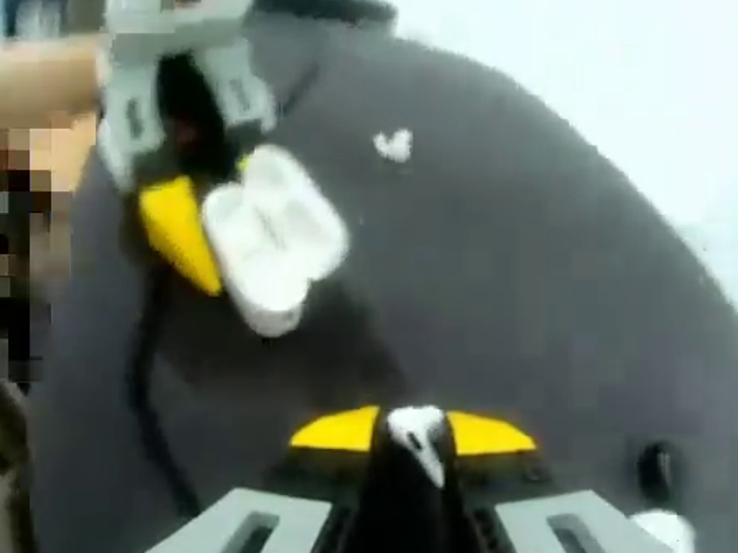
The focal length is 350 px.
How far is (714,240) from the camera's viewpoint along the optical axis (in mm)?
336

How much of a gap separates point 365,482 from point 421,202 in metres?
0.18

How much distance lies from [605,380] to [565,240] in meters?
0.12

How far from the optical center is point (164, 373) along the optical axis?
11.0 cm

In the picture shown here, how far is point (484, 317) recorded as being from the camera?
166 mm

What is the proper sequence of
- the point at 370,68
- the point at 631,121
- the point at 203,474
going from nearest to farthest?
the point at 203,474, the point at 370,68, the point at 631,121

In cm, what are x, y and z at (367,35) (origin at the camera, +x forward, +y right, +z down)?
(53.8, -1.7, -44.4)

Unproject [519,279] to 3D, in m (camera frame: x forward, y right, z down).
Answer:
(0.192, 0.088, 0.003)

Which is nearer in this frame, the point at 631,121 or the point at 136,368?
the point at 136,368

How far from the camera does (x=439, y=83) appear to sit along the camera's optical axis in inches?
16.66

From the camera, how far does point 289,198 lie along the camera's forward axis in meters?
0.11

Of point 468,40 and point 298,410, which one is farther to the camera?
point 468,40

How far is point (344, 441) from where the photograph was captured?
0.09 m

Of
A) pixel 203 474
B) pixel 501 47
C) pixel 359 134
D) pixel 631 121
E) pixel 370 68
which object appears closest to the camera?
pixel 203 474

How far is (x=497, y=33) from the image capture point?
678mm

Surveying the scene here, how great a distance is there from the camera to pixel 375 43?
49.9cm

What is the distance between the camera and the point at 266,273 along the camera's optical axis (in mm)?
113

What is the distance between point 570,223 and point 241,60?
27.5 cm

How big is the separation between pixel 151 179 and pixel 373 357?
0.12 metres

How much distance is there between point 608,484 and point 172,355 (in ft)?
0.63

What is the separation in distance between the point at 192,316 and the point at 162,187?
52mm

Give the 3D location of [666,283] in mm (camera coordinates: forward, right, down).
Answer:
(249, 286, 12)

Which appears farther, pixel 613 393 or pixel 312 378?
pixel 613 393
